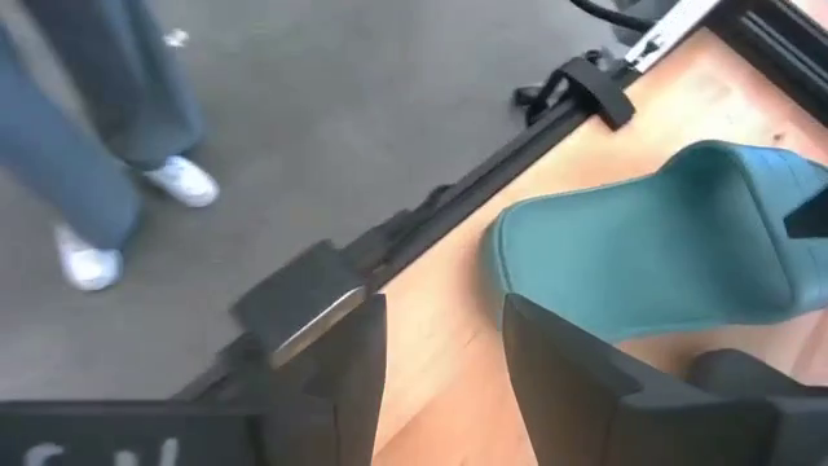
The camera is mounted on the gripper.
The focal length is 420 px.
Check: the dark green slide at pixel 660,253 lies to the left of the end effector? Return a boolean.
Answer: false
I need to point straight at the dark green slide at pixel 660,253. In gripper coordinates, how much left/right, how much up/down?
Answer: right 131 mm and down 36 mm
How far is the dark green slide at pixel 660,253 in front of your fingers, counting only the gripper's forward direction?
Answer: about 123 mm
